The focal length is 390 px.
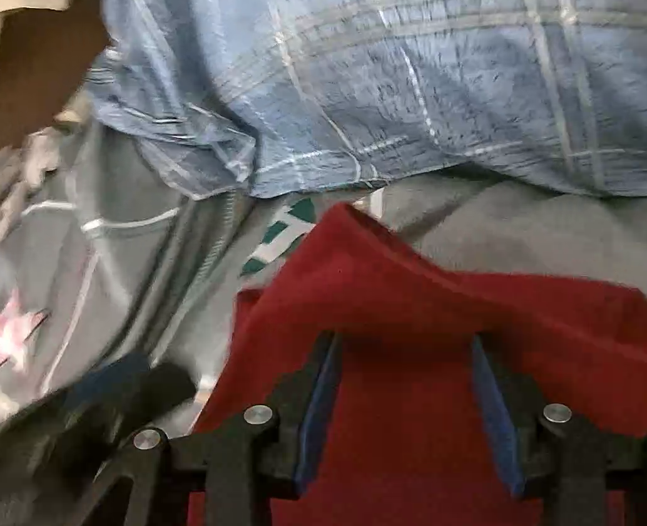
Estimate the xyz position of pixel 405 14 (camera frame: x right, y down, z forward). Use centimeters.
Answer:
(3.3, -11.3, 14.7)

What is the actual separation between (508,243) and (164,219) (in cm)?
25.7

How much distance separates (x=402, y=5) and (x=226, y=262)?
0.225 metres

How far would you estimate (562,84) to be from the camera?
12.4cm

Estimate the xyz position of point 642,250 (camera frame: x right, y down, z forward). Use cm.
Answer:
(13.6, -0.3, 12.5)

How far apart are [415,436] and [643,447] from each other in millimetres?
75

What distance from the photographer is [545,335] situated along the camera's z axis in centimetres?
11.2

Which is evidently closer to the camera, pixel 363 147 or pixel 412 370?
pixel 412 370

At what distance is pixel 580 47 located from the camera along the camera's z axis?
4.22 inches

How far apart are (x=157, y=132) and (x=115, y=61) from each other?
0.451 ft

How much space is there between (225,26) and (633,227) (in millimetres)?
284

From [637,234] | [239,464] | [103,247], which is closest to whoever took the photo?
[239,464]

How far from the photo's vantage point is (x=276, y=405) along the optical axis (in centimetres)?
9.2

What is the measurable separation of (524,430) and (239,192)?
29.6cm

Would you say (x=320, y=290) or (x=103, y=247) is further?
(x=103, y=247)

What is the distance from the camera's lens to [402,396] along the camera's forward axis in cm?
12.8

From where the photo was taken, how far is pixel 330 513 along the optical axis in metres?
0.111

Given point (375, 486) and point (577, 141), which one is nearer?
point (375, 486)

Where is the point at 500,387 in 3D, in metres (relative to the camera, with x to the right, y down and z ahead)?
(0.043, 0.032, 0.086)

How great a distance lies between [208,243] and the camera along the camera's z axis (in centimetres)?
31.1

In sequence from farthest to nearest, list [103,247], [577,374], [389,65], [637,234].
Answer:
[103,247]
[389,65]
[637,234]
[577,374]

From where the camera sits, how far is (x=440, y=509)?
0.099 m

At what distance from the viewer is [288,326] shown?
5.72 inches
